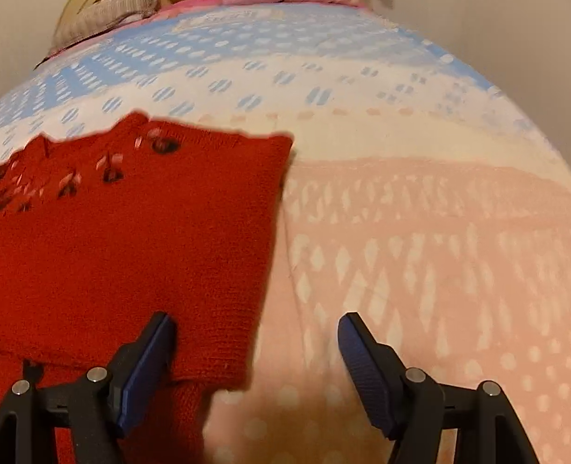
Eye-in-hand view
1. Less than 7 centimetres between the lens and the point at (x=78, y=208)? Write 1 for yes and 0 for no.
0
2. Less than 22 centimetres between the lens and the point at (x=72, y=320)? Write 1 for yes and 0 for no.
1
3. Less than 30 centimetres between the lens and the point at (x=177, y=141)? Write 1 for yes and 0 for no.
1
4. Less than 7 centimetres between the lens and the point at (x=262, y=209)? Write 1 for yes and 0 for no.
0
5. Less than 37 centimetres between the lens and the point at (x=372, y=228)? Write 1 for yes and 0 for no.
1
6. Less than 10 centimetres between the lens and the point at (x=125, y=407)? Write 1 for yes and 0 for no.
1
